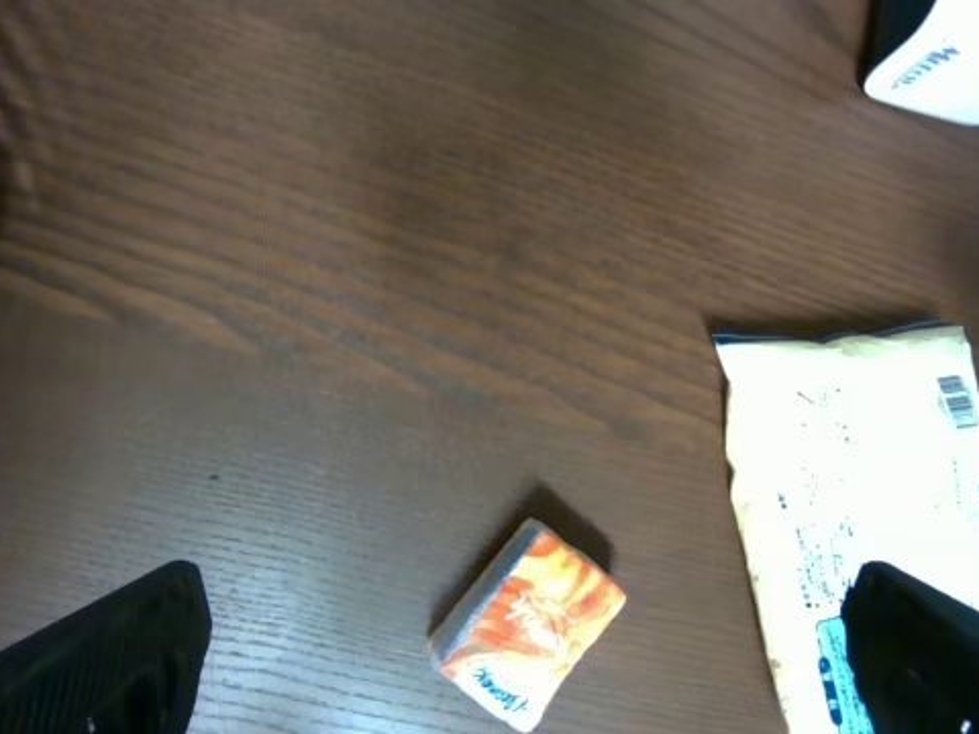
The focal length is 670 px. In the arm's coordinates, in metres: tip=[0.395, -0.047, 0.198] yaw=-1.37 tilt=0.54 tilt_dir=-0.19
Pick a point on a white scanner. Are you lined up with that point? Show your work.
White scanner: at (975, 58)
Going straight down, the gripper lands at: (415, 460)
Offset right in the image ≈ 0.246 m
Offset up in the image ≈ 0.186 m
Image right, in the arm's axes = (cos(yaw), sin(yaw)) = (cos(-1.37), sin(-1.37)) = (0.199, -0.980)
Image up, in the arm's axes = (-sin(yaw), cos(yaw)) = (0.980, 0.199)
Move = offset right × image right + offset up × image up = 0.246 × (0.199, -0.980) + 0.186 × (0.980, 0.199) = (0.231, -0.204) m
Goal = tip + move = (0.395, -0.047) + (0.231, -0.204) = (0.626, -0.251) m
Length of the move = √(0.231² + (-0.204)²) = 0.308 m
Lined up (within 0.02 m)? 0.308 ≥ 0.02, so no
